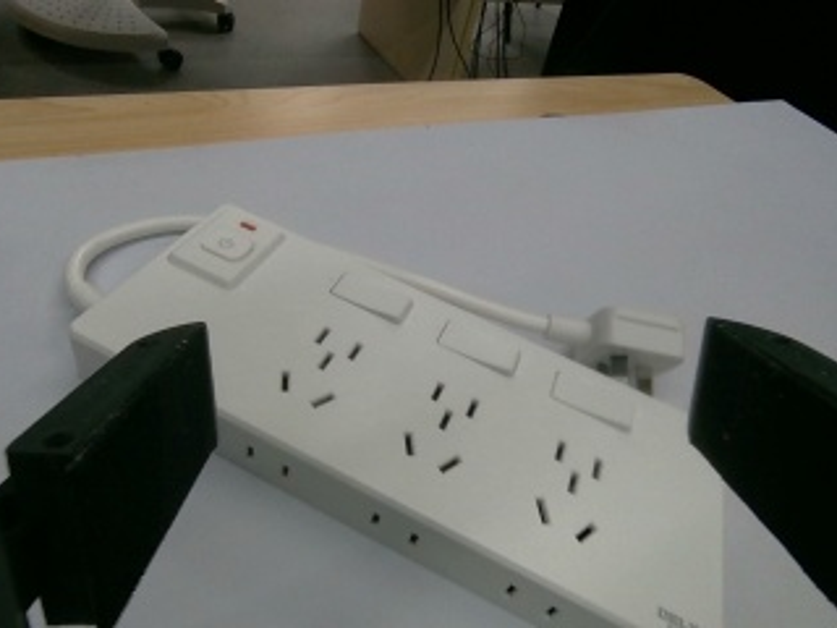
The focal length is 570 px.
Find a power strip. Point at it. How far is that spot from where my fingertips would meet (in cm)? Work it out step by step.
Where the fingertips would meet: pixel (441, 352), depth: about 11.4 cm
Power strip: pixel (474, 451), depth: about 17.9 cm
Forward = object depth - fingertip depth = 17.9 - 11.4 = 6.5 cm
Right of the fingertips: about 1.6 cm
Down from the fingertips: about 3.6 cm
Straight-line distance = sqrt(forward^2 + right^2 + down^2) = sqrt(6.5^2 + 1.6^2 + 3.6^2) = 7.6 cm
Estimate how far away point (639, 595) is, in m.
0.157
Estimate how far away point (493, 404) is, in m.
0.192
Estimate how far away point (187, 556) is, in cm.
16.4
